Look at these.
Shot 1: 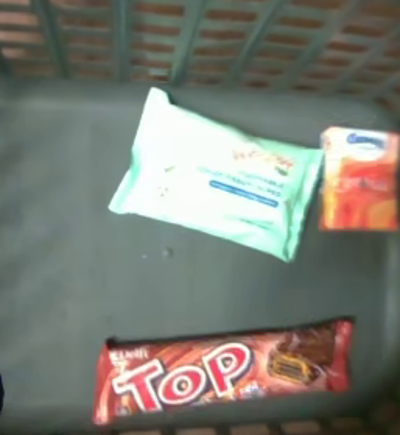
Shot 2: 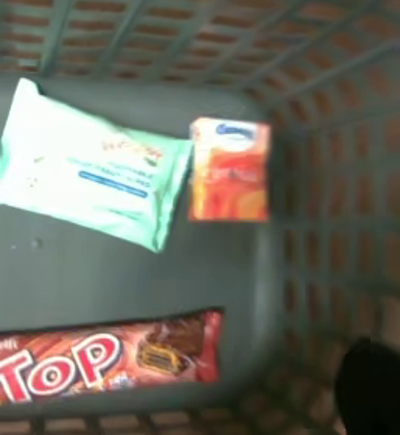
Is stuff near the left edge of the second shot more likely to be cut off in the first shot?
no
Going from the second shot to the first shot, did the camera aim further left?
yes
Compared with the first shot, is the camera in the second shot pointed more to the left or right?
right
